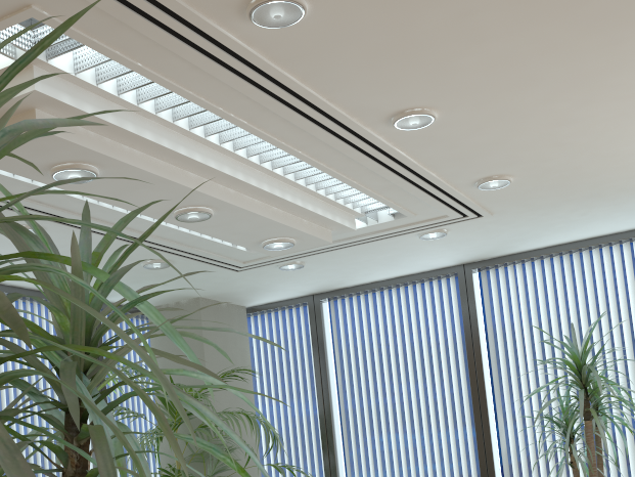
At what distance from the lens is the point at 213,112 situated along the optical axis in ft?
14.0

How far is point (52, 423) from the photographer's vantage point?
1187 mm

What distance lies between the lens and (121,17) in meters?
3.38

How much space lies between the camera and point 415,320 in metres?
8.25

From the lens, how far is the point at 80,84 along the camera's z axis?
3.89 m

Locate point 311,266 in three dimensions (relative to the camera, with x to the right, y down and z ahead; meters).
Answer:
(-0.05, 0.24, 7.55)

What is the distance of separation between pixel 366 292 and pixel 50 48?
5.23 metres

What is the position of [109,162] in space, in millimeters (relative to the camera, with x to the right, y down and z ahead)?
(-955, -343, 4252)

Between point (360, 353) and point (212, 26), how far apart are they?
17.6 ft

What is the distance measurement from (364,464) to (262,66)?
523cm

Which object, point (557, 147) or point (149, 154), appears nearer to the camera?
point (149, 154)

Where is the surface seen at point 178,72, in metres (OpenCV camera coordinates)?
(-0.57, -0.67, 3.87)

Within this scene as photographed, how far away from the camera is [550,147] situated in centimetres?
527

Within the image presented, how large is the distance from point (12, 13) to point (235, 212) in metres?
2.09

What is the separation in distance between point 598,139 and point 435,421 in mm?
3552

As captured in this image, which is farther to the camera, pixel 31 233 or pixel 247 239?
pixel 247 239

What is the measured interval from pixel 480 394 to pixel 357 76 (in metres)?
4.36

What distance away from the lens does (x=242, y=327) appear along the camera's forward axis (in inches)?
348

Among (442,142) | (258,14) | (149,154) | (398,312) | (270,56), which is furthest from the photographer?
(398,312)

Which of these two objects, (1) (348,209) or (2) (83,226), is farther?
(1) (348,209)

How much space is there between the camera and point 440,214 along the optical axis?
6390 millimetres

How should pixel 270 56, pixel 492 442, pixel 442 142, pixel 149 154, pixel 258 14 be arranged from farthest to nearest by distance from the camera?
pixel 492 442, pixel 442 142, pixel 149 154, pixel 270 56, pixel 258 14

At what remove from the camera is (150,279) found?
24.4 ft
